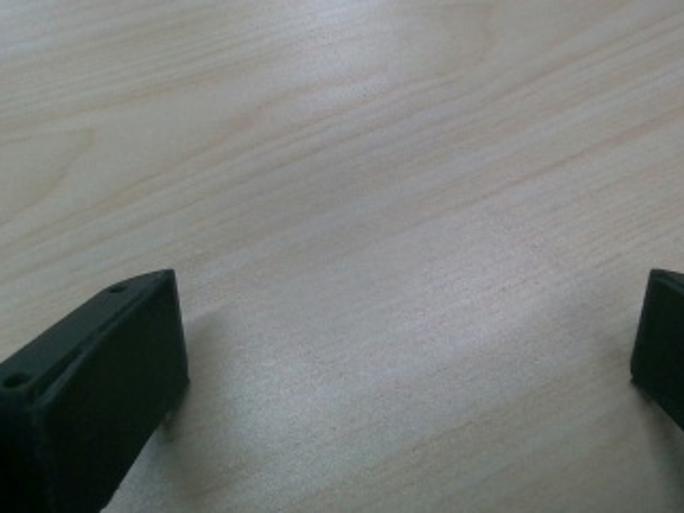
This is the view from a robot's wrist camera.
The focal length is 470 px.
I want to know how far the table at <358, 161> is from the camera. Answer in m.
About 0.150 m.
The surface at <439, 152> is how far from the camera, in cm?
About 15.0 cm.
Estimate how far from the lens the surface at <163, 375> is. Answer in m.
About 0.088 m.
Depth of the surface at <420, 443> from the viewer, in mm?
About 117 mm.
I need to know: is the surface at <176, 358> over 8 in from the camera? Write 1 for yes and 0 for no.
0
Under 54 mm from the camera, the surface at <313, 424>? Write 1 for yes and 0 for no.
0
